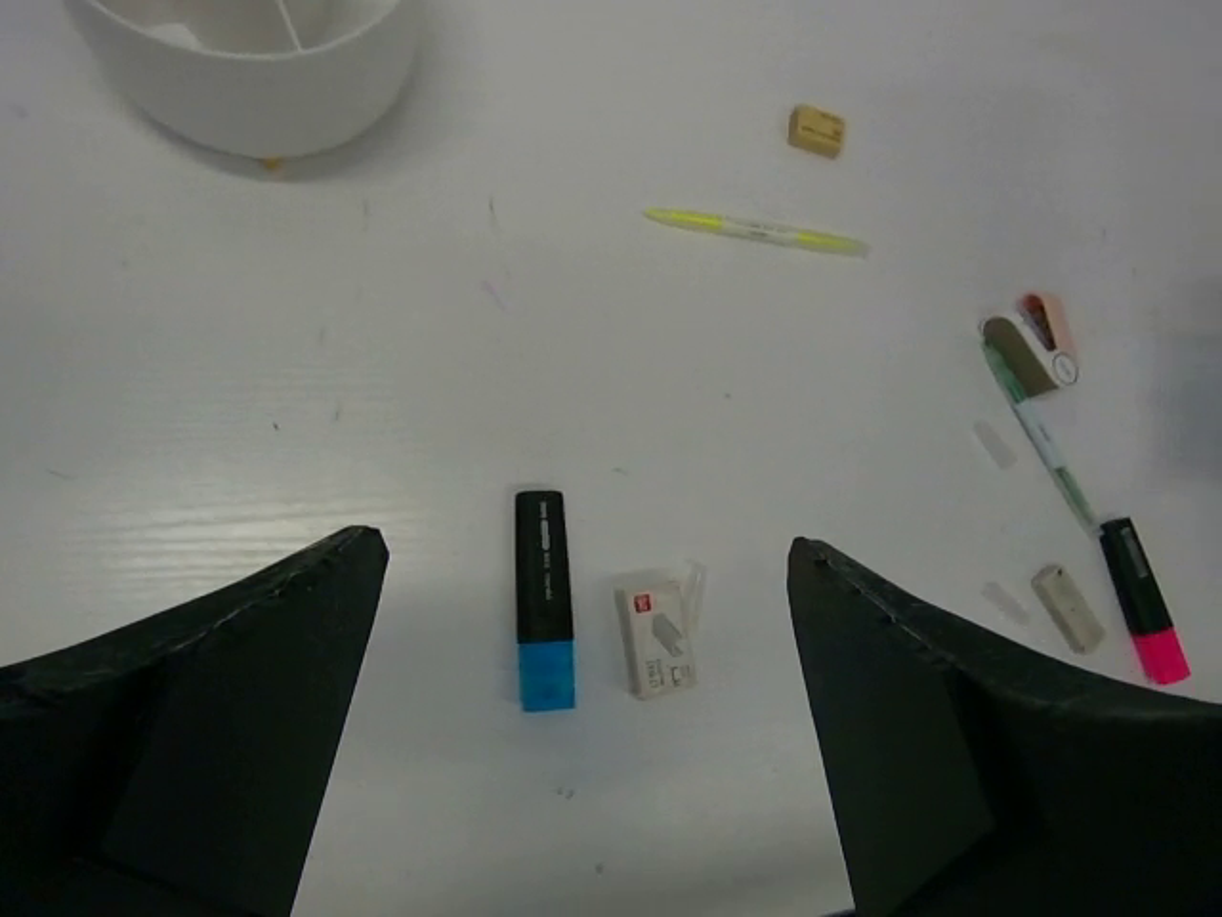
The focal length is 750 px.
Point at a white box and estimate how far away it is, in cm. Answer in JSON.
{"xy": [653, 640], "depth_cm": 37.0}
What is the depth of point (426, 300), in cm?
37.7
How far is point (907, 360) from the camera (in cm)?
45.9
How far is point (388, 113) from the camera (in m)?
0.386
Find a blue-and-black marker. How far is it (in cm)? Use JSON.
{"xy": [539, 623], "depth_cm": 35.5}
